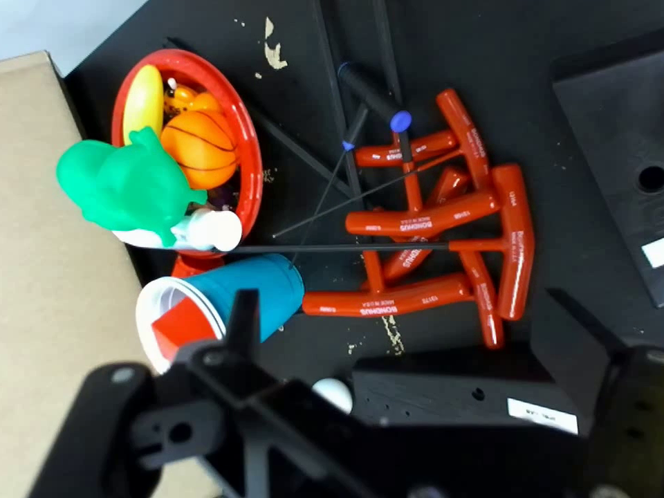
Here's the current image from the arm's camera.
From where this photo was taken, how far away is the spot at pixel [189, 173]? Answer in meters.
approx. 0.367m
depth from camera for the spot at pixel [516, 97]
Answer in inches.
approx. 12.6in
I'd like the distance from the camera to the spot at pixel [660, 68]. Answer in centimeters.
approx. 24.1cm
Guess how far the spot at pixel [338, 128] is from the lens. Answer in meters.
approx. 0.367m
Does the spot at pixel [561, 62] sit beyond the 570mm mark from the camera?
nope
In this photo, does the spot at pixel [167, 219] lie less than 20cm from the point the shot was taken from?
nope
